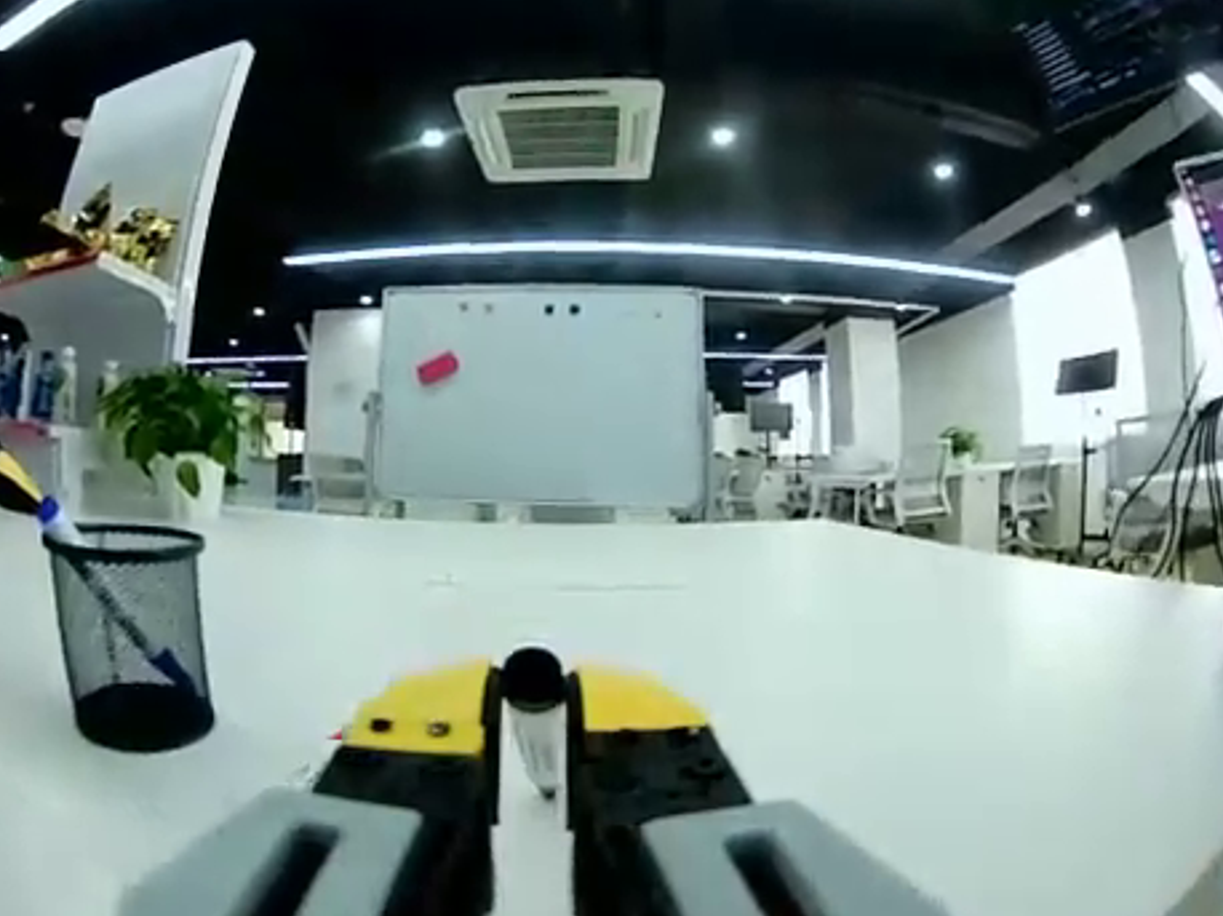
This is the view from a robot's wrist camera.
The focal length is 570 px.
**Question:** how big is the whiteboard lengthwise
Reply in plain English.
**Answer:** The physical length of the whiteboard comes to roughly 35.7 inches.

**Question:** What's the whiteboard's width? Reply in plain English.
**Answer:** The width of the whiteboard is 23.1 inches.

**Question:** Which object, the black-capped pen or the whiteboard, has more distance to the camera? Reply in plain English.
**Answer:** Of the two, the black-capped pen and the whiteboard, the farther is the whiteboard.

